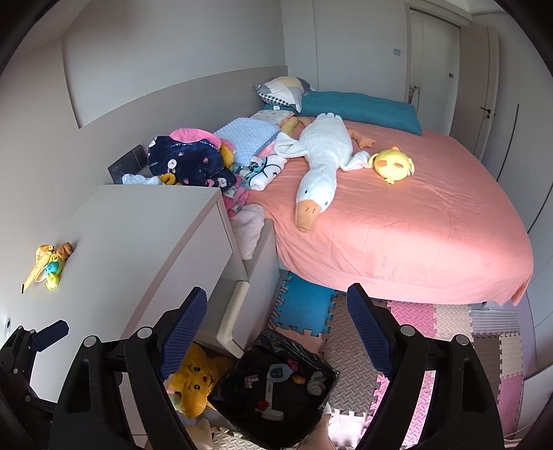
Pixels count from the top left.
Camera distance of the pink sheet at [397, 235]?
690 millimetres.
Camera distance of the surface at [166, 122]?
740 millimetres.
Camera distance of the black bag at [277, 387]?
687 millimetres.
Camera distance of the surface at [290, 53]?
1969 millimetres.
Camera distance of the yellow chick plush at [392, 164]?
833 millimetres.
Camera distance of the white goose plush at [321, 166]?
801 millimetres.
